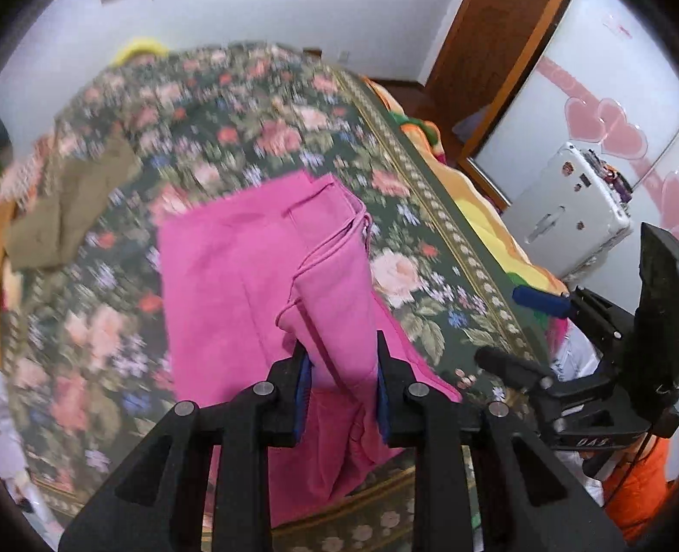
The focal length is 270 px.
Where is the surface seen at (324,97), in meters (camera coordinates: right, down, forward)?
(-0.028, -0.314, 0.391)

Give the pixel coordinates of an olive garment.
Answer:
(69, 210)

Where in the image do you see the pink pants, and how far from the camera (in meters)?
[237,271], 0.183 meters

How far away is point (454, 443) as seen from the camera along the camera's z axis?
0.05 m

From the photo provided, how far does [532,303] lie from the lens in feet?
0.58

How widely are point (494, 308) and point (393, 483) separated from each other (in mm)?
213

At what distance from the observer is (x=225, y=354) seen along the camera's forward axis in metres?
0.14

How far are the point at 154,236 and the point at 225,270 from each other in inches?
4.01

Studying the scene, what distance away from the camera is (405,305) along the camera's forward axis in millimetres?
222

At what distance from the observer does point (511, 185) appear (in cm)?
108.1

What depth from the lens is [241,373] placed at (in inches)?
5.39

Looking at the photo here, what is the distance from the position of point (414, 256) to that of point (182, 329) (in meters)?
0.21

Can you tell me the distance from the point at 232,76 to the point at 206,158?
30.9 cm

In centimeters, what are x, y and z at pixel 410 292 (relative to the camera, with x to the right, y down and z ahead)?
(6.3, 1.5, 23.1)

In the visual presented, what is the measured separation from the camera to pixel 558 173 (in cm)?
64.9

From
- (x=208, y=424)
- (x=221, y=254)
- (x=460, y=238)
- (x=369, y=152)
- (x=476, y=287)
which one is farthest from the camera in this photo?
(x=369, y=152)

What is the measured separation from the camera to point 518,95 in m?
0.82

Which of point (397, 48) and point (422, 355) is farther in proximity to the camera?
point (397, 48)

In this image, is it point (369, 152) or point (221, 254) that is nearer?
point (221, 254)
